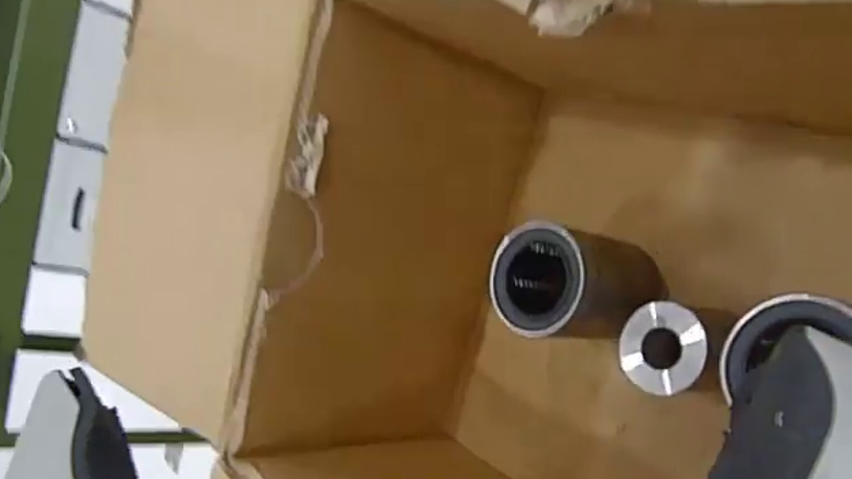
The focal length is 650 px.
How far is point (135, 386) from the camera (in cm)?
35.5
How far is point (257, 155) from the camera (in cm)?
29.8
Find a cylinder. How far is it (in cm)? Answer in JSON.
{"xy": [553, 259], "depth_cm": 30.2}
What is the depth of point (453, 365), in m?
0.40
